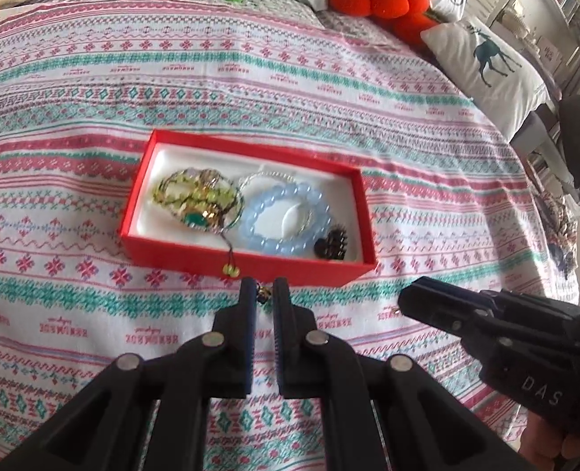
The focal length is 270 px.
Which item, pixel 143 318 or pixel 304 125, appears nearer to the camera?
pixel 143 318

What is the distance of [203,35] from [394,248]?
366 millimetres

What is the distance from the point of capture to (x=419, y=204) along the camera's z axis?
32.2 cm

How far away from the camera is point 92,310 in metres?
0.147

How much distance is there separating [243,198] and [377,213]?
15.8cm

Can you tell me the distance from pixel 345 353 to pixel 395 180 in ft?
0.935

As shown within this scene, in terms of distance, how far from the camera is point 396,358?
0.072 metres

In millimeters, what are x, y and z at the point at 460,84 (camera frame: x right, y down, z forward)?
(495, -408, 576)

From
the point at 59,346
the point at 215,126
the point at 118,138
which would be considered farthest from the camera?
the point at 215,126

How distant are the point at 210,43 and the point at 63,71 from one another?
0.684 feet

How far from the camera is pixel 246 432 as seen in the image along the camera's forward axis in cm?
15.7

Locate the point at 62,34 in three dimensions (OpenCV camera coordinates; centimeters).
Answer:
(-32.4, -29.0, 20.5)

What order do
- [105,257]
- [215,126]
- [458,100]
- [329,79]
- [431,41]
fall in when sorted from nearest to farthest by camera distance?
[105,257] → [215,126] → [329,79] → [458,100] → [431,41]

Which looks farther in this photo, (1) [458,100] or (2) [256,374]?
(1) [458,100]

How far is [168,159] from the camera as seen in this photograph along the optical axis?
0.189 metres

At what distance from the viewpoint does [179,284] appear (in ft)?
0.636

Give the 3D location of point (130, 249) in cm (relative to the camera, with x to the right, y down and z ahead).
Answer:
(-10.5, 1.1, 15.9)

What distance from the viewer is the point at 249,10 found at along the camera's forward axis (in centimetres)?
33.7

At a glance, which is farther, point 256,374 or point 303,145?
point 303,145

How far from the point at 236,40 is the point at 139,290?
336mm

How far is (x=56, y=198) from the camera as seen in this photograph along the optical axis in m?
0.161

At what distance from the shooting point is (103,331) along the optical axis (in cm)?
14.8

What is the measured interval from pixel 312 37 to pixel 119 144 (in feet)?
1.145
